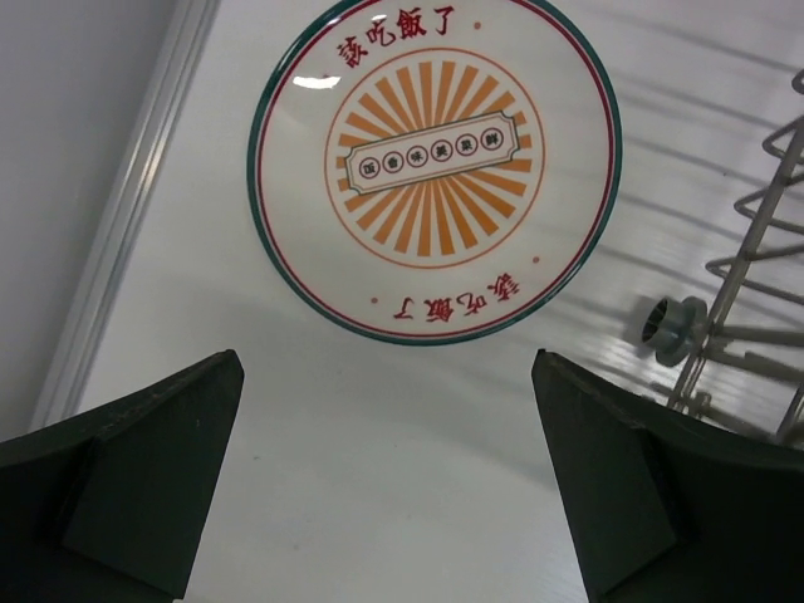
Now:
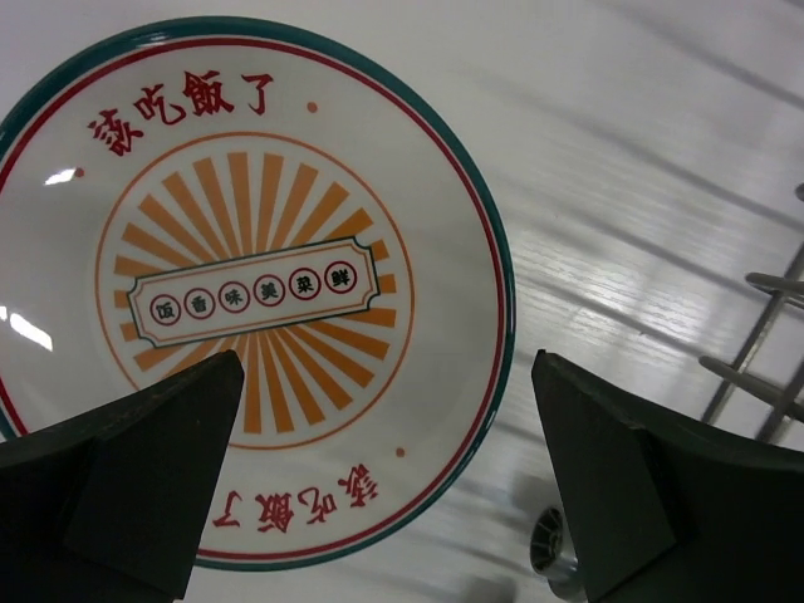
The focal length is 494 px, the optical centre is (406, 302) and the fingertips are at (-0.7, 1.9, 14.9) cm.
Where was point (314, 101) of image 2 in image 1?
[479, 21]
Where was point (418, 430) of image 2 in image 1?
[549, 243]
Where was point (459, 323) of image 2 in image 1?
[578, 165]
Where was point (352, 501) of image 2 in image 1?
[499, 298]
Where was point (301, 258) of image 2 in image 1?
[464, 127]
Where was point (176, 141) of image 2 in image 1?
[387, 57]
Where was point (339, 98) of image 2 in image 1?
[498, 17]
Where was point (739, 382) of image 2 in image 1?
out of view
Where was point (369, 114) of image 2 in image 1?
[516, 27]
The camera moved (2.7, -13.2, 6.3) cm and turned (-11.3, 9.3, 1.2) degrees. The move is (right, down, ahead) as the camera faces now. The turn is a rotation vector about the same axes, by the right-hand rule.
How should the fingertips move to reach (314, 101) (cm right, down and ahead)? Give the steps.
Same point in image 1: (479, 21)
Lens distortion: small
Corrected for the turn = (479, 21) rotated by (11.3, -9.3, -1.2) degrees = (395, -123)
Shift in y = -123 - 101 = -224 px
Pixels from centre = -123 - 302 = -425 px
Depth = (focal length * move down - pixels from centre * move ahead) / shift = (494 * (-13.2) - (-425) * 6.3) / (-224) = (-6520.8 - (-2677.5)) / (-224) = -3843.3 / (-224) = 17.2 cm
Right of the camera = (x - centre x) * depth / focal length = (314 - 406) * 17.2 / 494 = -3.2 cm
Down from the camera = (y - centre y) * depth / focal length = (101 - 302) * 17.2 / 494 = -7.0 cm
Offset = (right, down, depth) - fingertips = (-3.2, -7.0, 17.2) - (-0.7, 1.9, 14.9) = (-2.5, -8.9, 2.3) cm
Would the fingertips close on that exact spot? no
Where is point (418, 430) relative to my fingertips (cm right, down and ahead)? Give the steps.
Same point in image 1: (549, 243)
Lens distortion: small
Corrected for the turn = (549, 243) rotated by (11.3, -9.3, -1.2) degrees = (467, 142)
Shift in y = 142 - 430 = -288 px
Pixels from centre = 142 - 302 = -160 px
Depth = (focal length * move down - pixels from centre * move ahead) / shift = (494 * (-13.2) - (-160) * 6.3) / (-288) = (-6520.8 - (-1008)) / (-288) = -5512.8 / (-288) = 19.1 cm
Right of the camera = (x - centre x) * depth / focal length = (418 - 406) * 19.1 / 494 = 0.5 cm
Down from the camera = (y - centre y) * depth / focal length = (430 - 302) * 19.1 / 494 = 4.9 cm
Offset = (right, down, depth) - fingertips = (0.5, 4.9, 19.1) - (-0.7, 1.9, 14.9) = (1.2, 3.0, 4.2) cm
Would the fingertips close on that exact spot? no
